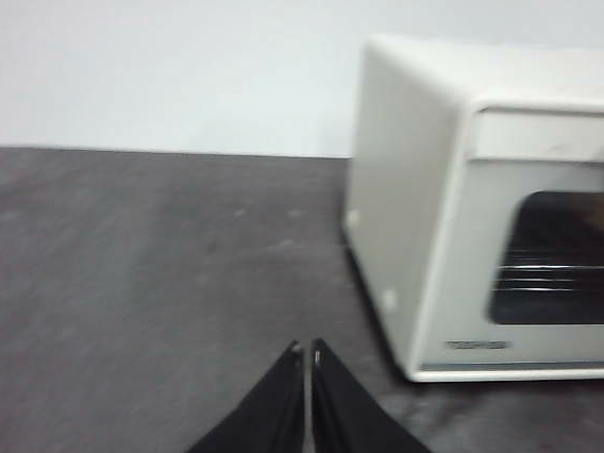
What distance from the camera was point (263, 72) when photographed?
2.188 feet

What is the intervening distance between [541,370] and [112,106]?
0.603 m

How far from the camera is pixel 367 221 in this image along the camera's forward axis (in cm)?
39.0

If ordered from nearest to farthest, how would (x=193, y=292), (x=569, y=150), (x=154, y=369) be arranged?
(x=569, y=150) → (x=154, y=369) → (x=193, y=292)

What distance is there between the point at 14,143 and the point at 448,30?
0.611 meters

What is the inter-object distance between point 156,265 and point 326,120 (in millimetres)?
367

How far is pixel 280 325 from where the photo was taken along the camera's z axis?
0.381 metres

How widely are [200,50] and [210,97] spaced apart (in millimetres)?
61

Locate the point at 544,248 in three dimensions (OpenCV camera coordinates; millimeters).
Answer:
(135, 12, 267)

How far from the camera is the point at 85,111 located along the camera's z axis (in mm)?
668

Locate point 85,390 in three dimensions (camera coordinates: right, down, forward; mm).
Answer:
(-138, 105, 310)

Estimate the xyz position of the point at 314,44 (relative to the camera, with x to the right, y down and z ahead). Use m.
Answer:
(0.016, -0.244, 0.654)

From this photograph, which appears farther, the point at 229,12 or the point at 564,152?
the point at 229,12

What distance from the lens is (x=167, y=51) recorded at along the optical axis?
2.108 feet

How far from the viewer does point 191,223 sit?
52.3cm

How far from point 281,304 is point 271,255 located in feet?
0.264

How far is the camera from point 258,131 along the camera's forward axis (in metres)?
0.708

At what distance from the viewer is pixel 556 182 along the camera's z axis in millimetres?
245

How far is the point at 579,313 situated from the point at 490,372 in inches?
2.58

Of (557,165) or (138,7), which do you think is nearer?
(557,165)

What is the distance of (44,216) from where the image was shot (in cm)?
51.1

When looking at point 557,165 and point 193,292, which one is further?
point 193,292

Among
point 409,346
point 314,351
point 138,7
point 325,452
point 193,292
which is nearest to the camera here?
point 325,452
